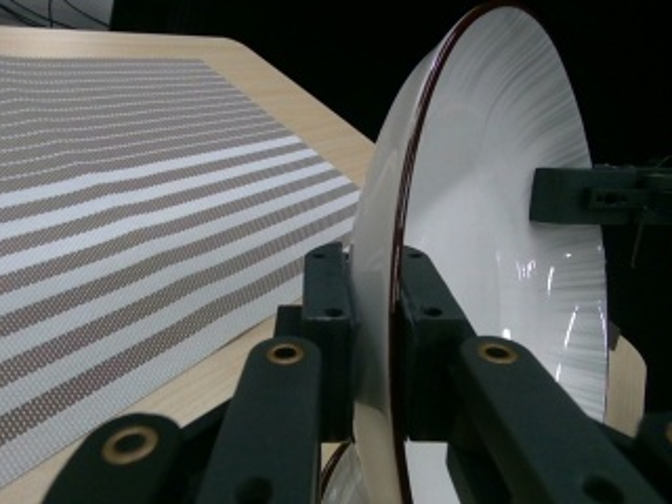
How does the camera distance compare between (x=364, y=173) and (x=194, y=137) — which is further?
(x=364, y=173)

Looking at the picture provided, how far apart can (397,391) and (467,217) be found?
12.3cm

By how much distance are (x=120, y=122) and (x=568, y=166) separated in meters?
0.319

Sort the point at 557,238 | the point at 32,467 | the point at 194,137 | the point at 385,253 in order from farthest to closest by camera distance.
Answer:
the point at 194,137 → the point at 557,238 → the point at 32,467 → the point at 385,253

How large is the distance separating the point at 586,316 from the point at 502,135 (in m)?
0.094

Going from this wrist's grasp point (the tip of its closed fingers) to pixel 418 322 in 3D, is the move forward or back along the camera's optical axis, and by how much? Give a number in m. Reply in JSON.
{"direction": "back", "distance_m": 0.039}

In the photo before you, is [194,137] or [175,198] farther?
[194,137]

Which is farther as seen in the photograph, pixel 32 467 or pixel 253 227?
pixel 253 227

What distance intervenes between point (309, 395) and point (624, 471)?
3.6cm

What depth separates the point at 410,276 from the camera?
91mm

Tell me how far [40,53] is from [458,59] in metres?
0.391

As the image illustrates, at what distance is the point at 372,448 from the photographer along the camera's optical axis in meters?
0.081

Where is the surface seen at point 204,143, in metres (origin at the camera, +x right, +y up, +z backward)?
(-0.112, 0.092, -0.385)

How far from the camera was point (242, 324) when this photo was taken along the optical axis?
26.3 cm

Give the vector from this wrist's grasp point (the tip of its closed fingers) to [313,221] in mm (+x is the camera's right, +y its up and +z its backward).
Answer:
(-25, 32, -257)

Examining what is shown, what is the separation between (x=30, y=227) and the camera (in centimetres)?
24.9

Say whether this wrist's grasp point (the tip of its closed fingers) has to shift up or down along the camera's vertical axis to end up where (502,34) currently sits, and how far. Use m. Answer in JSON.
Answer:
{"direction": "up", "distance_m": 0.079}

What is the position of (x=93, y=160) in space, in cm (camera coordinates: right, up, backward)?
(-16.7, 6.3, -31.0)

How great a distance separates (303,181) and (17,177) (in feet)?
0.704

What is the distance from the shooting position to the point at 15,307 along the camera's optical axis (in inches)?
8.40

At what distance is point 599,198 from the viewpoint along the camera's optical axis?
196mm

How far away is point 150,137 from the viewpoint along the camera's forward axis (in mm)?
359

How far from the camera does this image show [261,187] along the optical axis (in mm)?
373

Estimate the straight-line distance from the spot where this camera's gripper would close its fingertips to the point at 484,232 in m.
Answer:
0.098

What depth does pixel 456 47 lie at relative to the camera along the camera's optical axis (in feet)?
0.436

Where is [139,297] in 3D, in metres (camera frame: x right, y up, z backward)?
(-0.108, -0.025, -0.247)

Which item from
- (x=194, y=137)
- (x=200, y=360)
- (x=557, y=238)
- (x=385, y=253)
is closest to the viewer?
(x=385, y=253)
